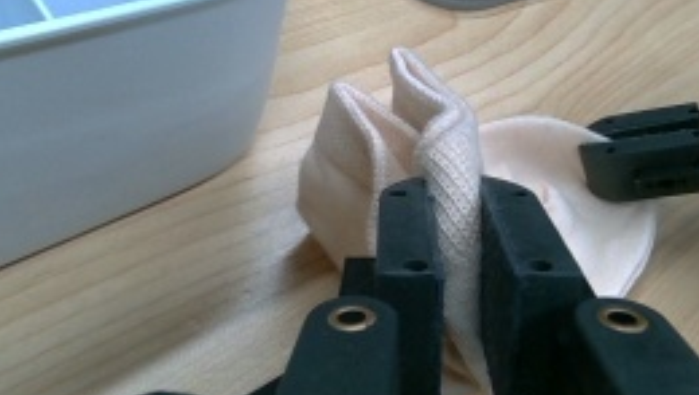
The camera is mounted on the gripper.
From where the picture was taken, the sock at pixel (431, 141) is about 0.098 m away.
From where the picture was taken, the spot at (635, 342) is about 0.063 m away.
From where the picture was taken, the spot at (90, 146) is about 0.136 m away.
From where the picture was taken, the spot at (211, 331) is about 0.161 m away.
